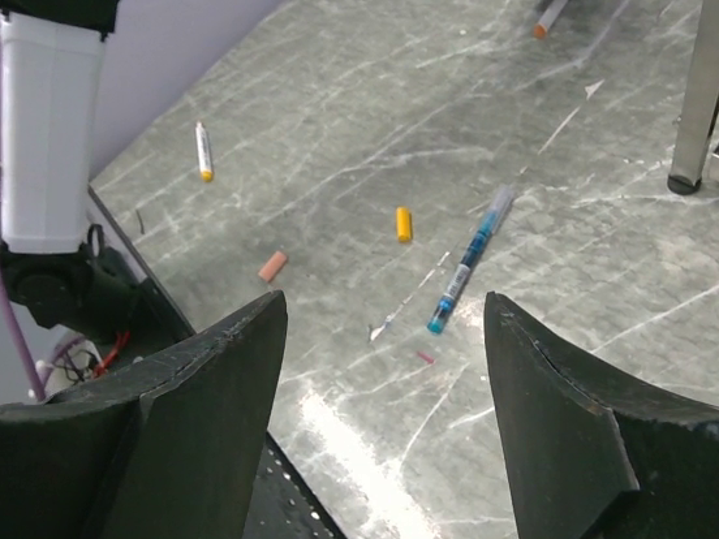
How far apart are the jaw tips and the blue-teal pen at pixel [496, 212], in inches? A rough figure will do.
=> 12 in.
